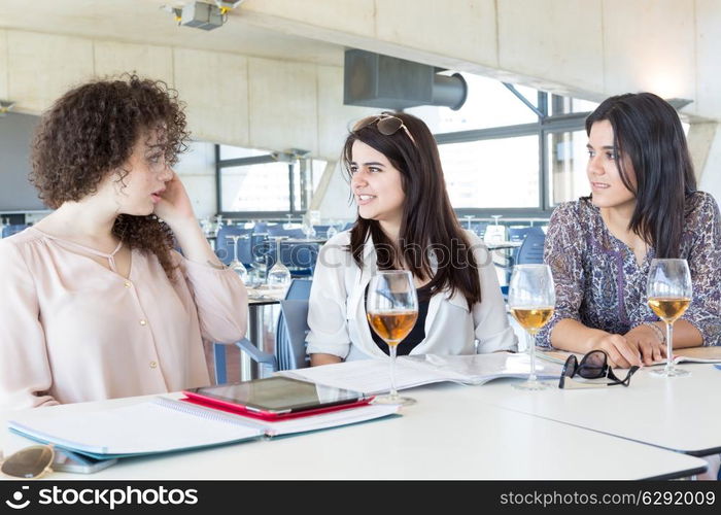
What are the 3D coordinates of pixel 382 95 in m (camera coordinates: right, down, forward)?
(0.28, -2.08, 10.98)

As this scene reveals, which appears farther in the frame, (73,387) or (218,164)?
(218,164)

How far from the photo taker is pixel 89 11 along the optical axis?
11.1m

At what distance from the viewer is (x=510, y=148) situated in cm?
1188

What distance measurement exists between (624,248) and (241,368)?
3.64 metres

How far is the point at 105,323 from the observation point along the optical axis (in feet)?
6.04

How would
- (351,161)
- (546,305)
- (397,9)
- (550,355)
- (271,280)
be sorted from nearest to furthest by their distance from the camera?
(546,305), (550,355), (351,161), (271,280), (397,9)

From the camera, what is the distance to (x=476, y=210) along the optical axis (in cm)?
1247

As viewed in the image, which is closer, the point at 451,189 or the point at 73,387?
the point at 73,387

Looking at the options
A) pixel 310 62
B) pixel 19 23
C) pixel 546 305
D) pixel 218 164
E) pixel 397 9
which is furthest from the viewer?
pixel 218 164

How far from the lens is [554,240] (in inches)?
96.3

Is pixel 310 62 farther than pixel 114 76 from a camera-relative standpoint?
Yes

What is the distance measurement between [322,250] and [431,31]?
5623 millimetres

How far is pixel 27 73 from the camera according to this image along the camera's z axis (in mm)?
12312

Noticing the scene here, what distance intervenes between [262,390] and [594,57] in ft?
26.3

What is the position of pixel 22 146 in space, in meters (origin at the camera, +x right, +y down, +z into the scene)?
(-6.67, -2.18, 16.92)

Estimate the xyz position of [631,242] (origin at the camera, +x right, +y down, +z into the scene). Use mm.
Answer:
(767, -42, 2426)

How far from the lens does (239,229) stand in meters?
11.1

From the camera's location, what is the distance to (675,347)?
2.13m

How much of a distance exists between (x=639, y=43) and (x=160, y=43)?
7.49 metres

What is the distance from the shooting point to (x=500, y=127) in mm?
11984

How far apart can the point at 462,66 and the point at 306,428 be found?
7.24 meters

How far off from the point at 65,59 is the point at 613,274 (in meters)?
11.7
